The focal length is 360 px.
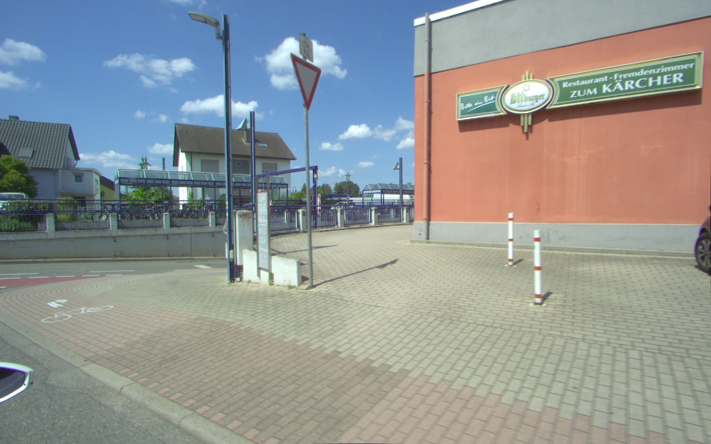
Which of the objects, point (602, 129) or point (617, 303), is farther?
point (602, 129)

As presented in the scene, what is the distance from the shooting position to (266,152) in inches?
1692

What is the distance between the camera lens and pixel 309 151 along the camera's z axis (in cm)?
579

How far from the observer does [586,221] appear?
730 cm

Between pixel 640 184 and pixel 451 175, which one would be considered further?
pixel 451 175

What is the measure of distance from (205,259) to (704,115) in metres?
22.1

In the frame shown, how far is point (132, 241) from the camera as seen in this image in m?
20.0

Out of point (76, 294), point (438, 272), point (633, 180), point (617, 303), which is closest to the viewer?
point (617, 303)

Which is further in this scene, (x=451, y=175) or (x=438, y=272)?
(x=451, y=175)

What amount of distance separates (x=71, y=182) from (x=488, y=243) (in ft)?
135

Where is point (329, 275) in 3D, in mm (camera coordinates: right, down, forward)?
(-481, 811, 6538)

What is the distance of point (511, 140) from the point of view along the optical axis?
7.96 meters

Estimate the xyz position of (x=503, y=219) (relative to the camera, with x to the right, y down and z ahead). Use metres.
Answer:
(3.30, -0.20, 8.13)

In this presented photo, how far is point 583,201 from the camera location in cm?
733

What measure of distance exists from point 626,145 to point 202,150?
39027mm

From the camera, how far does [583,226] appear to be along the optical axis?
728cm

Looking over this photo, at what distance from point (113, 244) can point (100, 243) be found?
23.1 inches

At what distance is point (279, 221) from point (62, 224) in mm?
12633

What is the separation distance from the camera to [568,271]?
5.97 m

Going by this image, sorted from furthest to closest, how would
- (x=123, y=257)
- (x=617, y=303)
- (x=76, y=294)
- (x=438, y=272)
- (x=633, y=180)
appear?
(x=123, y=257) > (x=76, y=294) > (x=633, y=180) > (x=438, y=272) > (x=617, y=303)

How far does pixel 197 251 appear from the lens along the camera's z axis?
2215 centimetres

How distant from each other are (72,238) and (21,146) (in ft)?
76.1

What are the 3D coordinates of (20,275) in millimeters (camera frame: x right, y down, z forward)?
(-11179, 1498, 12126)
